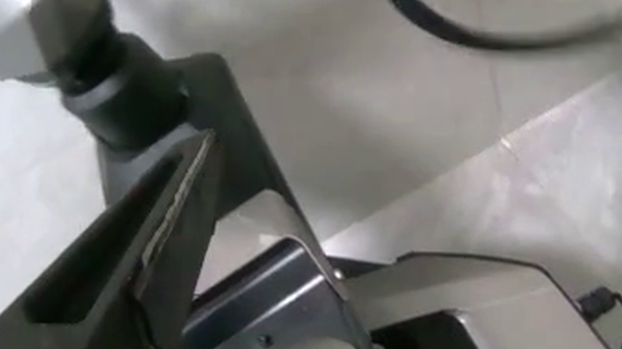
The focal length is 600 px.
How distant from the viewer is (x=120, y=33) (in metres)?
0.489

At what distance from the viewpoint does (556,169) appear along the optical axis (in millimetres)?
856

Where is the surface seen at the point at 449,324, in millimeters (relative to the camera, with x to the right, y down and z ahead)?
(139, 149, 587)

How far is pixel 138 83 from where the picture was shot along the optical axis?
483mm

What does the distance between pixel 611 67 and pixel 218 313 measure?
76.7 cm

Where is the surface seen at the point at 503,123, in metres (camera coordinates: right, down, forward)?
(0.314, -0.083, 0.946)

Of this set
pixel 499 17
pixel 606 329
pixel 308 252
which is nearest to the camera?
pixel 308 252

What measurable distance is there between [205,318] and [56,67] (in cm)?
20.4

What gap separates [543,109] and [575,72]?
7.7 cm

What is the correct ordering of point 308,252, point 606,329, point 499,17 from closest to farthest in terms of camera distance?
1. point 308,252
2. point 606,329
3. point 499,17

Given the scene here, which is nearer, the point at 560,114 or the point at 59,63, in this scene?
the point at 59,63

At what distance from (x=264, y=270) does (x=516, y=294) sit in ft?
1.028

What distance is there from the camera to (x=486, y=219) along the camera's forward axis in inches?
34.31

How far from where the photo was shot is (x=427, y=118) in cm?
90.1

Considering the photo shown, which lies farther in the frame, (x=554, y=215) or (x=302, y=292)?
(x=554, y=215)

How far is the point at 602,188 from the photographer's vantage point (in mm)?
809

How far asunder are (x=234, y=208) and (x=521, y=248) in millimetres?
546

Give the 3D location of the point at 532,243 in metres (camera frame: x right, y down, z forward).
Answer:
(0.313, 0.098, 0.816)

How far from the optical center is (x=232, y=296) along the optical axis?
0.398m

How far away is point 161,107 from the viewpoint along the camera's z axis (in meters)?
0.498

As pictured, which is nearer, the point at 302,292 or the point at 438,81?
the point at 302,292

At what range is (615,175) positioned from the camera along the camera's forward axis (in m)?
0.809

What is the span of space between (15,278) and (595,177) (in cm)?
75.4
